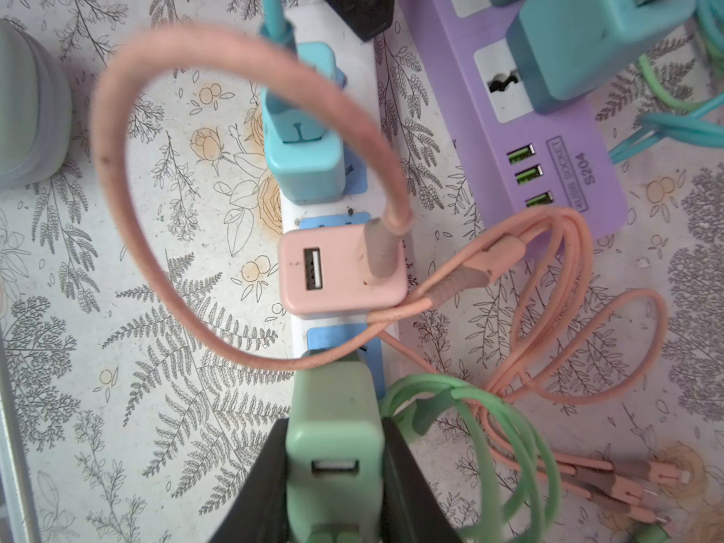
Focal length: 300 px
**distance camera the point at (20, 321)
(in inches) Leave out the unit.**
6.2

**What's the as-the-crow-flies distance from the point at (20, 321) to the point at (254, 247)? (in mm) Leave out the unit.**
142

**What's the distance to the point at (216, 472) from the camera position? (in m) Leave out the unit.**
0.167

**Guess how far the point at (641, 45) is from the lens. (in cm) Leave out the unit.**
10.6

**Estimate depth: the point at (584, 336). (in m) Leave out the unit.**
0.178

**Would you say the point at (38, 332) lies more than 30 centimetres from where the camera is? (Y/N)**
N

